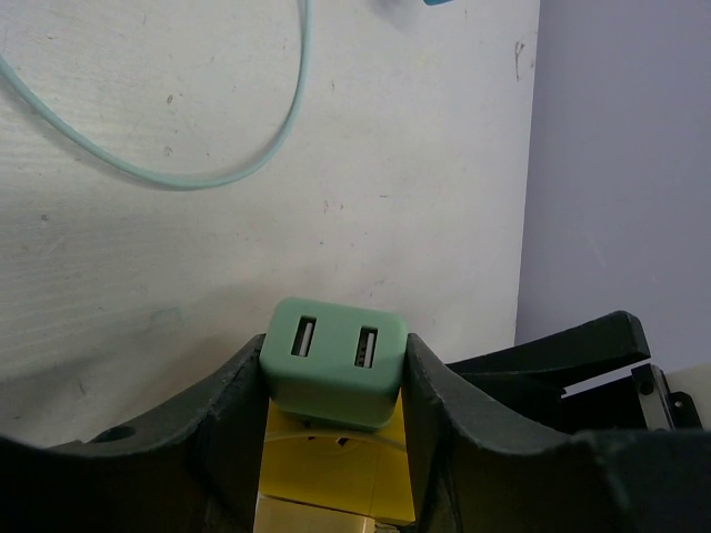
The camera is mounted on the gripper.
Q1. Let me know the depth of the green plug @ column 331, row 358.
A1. 12 centimetres

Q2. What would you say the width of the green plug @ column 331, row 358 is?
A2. 4 centimetres

